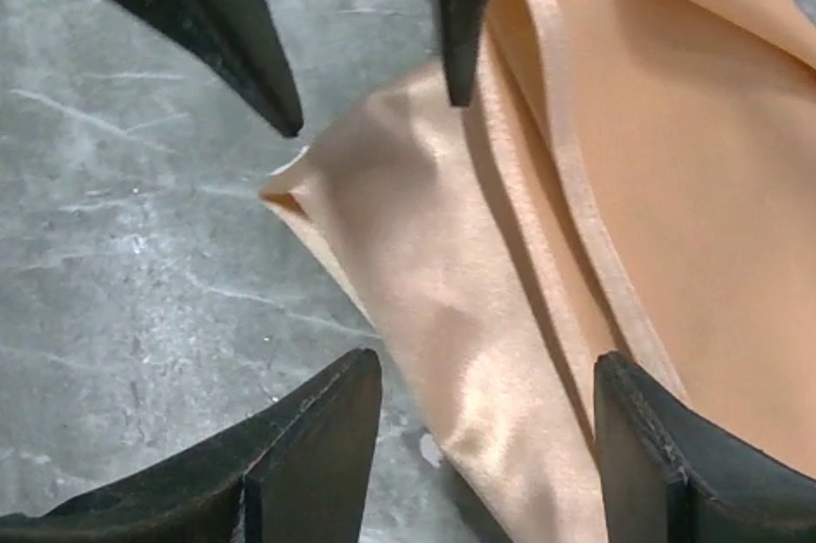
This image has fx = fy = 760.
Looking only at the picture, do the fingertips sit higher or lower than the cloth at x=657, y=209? In the picture, the fingertips appear lower than the cloth at x=657, y=209.
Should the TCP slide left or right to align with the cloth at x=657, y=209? Easy: right.
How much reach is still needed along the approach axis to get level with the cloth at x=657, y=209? Roughly 6.5 cm ahead of the tips.
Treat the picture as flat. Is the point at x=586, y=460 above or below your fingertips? The point at x=586, y=460 appears below the fingertips in the picture.
